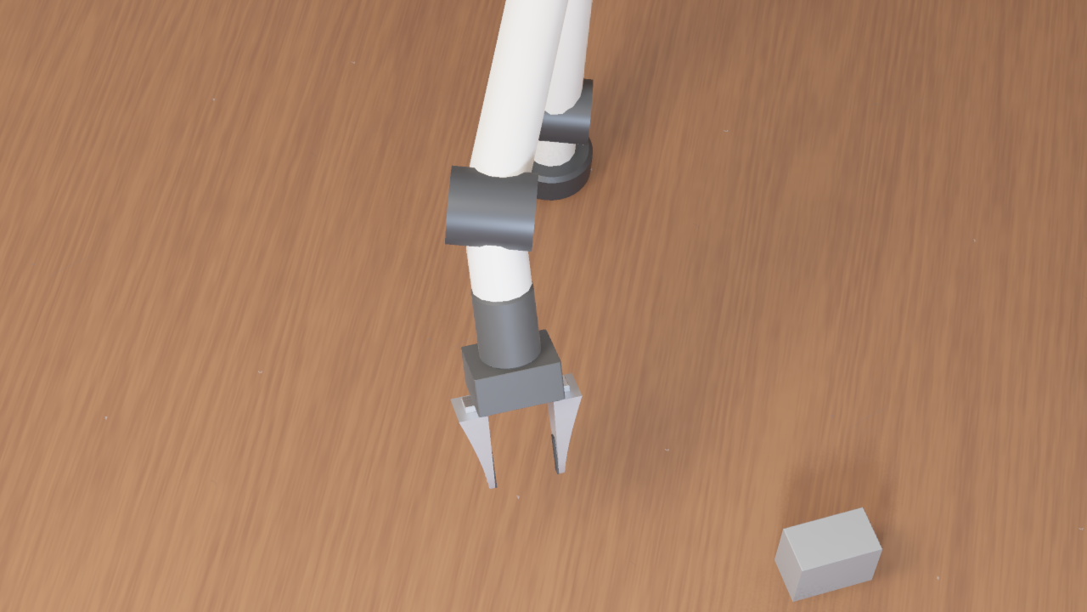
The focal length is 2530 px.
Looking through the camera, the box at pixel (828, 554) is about two hundred thirteen centimetres away.
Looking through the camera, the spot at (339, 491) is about two hundred twenty centimetres away.
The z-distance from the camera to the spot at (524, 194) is one hundred ninety-two centimetres.
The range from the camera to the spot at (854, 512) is two hundred sixteen centimetres.
